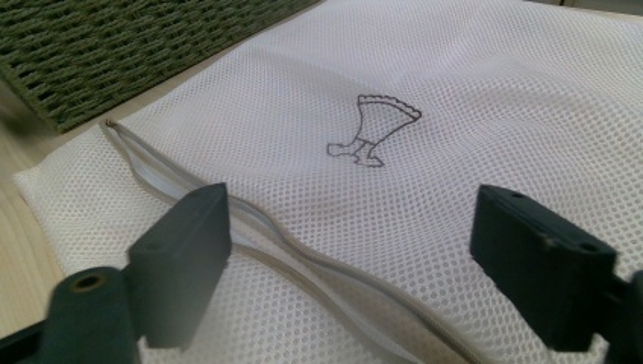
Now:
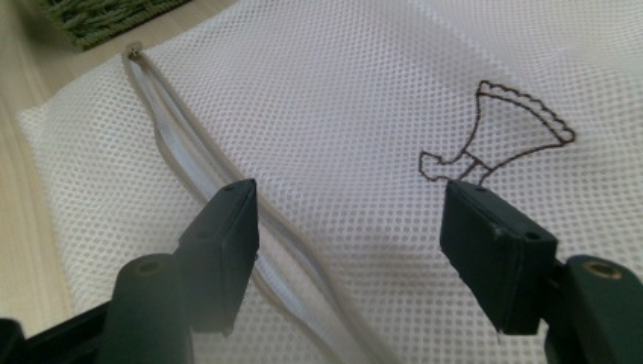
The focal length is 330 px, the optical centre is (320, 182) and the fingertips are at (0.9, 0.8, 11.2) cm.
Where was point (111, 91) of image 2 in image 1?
[90, 149]
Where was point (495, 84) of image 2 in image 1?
[366, 95]
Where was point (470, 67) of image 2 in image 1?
[350, 89]
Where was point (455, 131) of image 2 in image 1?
[348, 128]
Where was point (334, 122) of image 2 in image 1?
[265, 138]
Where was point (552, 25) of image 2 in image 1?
[397, 59]
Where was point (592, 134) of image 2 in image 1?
[429, 110]
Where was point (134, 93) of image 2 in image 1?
[111, 145]
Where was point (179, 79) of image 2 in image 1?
[146, 133]
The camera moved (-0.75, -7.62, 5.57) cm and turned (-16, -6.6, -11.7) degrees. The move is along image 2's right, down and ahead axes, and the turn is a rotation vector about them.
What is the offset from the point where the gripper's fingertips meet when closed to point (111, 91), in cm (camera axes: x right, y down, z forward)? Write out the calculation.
Match in image 1: (90, 149)
Lens distortion: small
Corrected for the turn = (90, 149) rotated by (16, 6.6, 11.7) degrees = (146, 13)
Disparity in y = 13 - 91 = -78 px
Pixels from centre = 13 - 182 = -169 px
Depth = (focal length × move down - pixels from centre × move ahead) / disparity = (330 × (-7.62) - (-169) × 5.57) / (-78) = (-2514.6 - (-941.33)) / (-78) = -1573.27 / (-78) = 20.2 cm
Right of the camera = (x - centre x) × depth / focal length = (111 - 320) × 20.2 / 330 = -12.8 cm
Down from the camera = (y - centre y) × depth / focal length = (91 - 182) × 20.2 / 330 = -5.6 cm
Offset = (right, down, depth) - fingertips = (-12.8, -5.6, 20.2) - (0.9, 0.8, 11.2) = (-13.7, -6.4, 9.0) cm
Between the fingers? no
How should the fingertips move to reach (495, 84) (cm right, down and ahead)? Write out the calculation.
Match in image 1: (366, 95)
Lens distortion: small
Corrected for the turn = (366, 95) rotated by (16, 6.6, 11.7) degrees = (444, 0)
Disparity in y = 0 - 84 = -84 px
Pixels from centre = 0 - 182 = -182 px
Depth = (focal length × move down - pixels from centre × move ahead) / disparity = (330 × (-7.62) - (-182) × 5.57) / (-84) = (-2514.6 - (-1013.74)) / (-84) = -1500.86 / (-84) = 17.9 cm
Right of the camera = (x - centre x) × depth / focal length = (495 - 320) × 17.9 / 330 = 9.5 cm
Down from the camera = (y - centre y) × depth / focal length = (84 - 182) × 17.9 / 330 = -5.3 cm
Offset = (right, down, depth) - fingertips = (9.5, -5.3, 17.9) - (0.9, 0.8, 11.2) = (8.6, -6.1, 6.7) cm
Between the fingers? no
